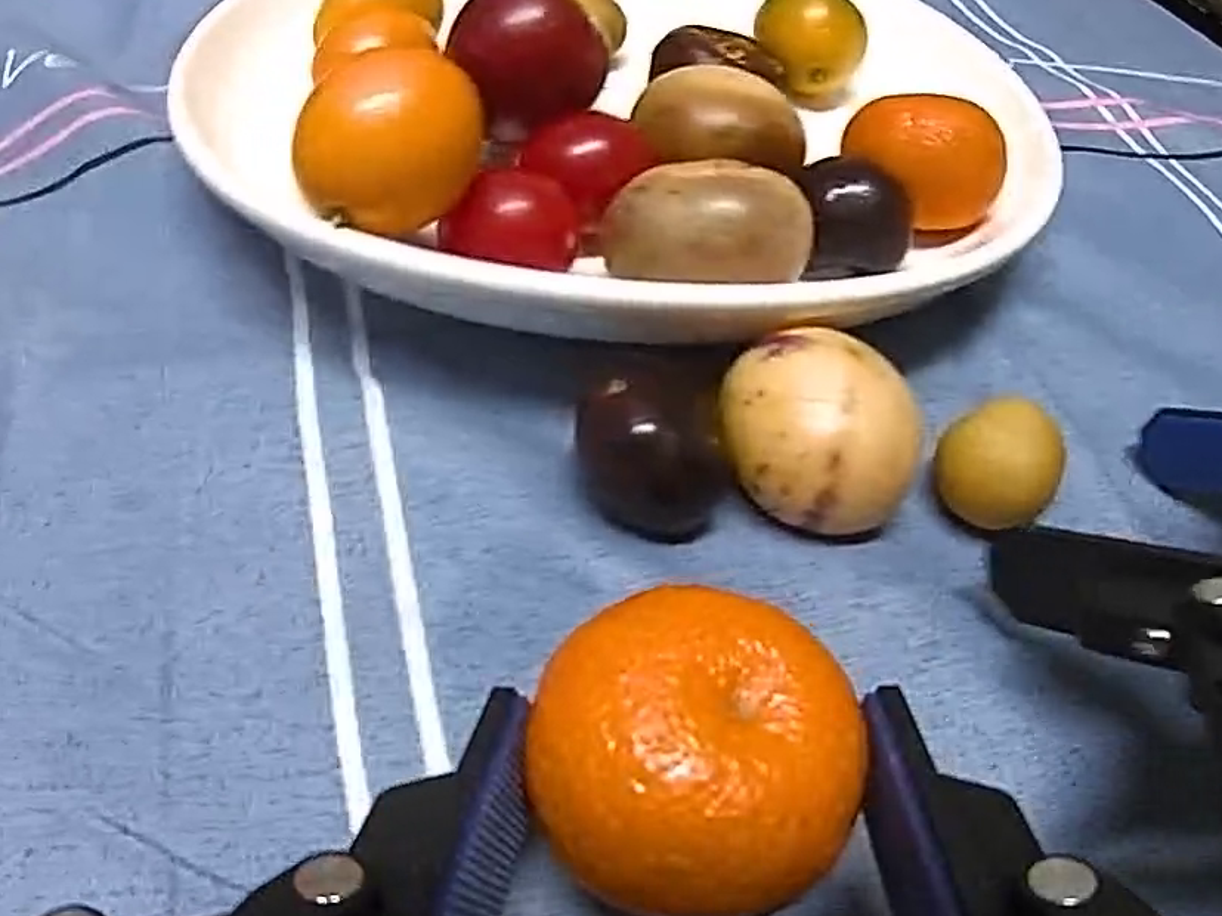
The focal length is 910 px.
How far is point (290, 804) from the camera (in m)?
0.12
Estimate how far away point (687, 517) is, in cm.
16.0
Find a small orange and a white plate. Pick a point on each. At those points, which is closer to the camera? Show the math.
Small orange: pixel (695, 729), depth ≈ 10.2 cm
White plate: pixel (235, 95), depth ≈ 21.4 cm
Comparison: 10.2 < 21.4
Closer: small orange
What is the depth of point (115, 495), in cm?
14.9
